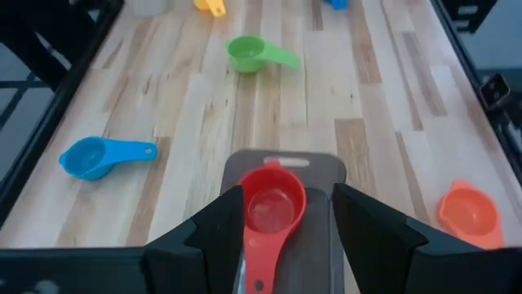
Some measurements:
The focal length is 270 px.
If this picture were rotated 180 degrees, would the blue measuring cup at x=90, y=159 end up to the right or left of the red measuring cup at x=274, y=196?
Right
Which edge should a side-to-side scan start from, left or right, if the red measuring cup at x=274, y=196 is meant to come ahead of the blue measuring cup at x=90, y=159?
Right
